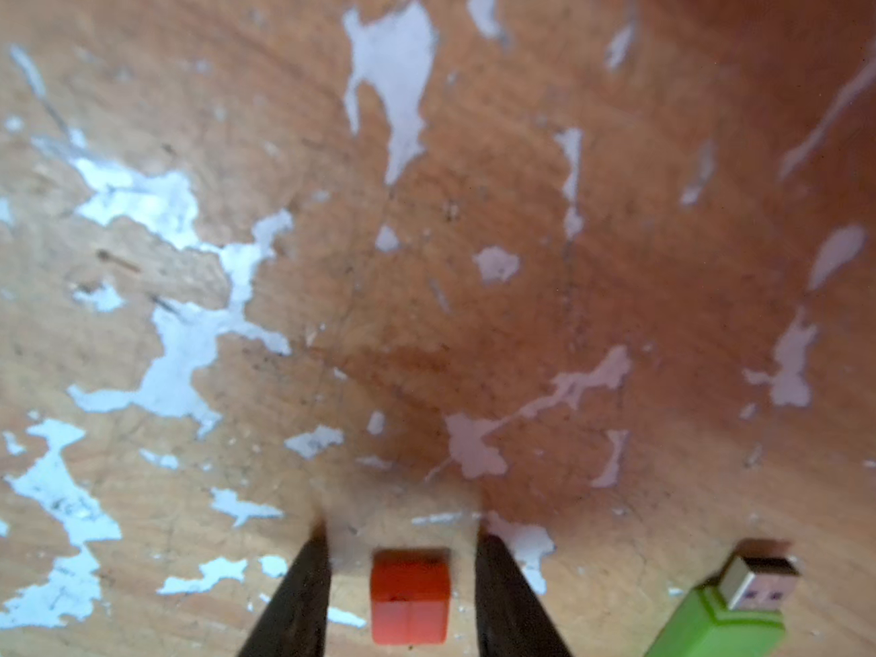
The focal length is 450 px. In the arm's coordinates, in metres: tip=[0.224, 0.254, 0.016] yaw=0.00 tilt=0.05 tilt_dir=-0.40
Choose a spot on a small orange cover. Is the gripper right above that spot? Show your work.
Small orange cover: at (411, 572)
Going straight down, the gripper lands at: (407, 563)
Offset right in the image ≈ 0.000 m
Offset up in the image ≈ -0.004 m
Image right, in the arm's axes = (cos(yaw), sin(yaw)) = (cos(0.00), sin(0.00)) = (1.000, 0.000)
Image up, in the arm's axes = (-sin(yaw), cos(yaw)) = (0.000, 1.000)
Move = offset right · image right + offset up · image up = 0.000 · (1.000, 0.000) + (-0.004) · (0.000, 1.000) = (0.000, -0.004) m
Target = tip + move = (0.224, 0.254) + (0.000, -0.004) = (0.224, 0.250) m
Distance to move = √(0.000² + (-0.004)²) = 0.004 m
Lined up (within 0.02 m)? 0.004 < 0.02, so yes
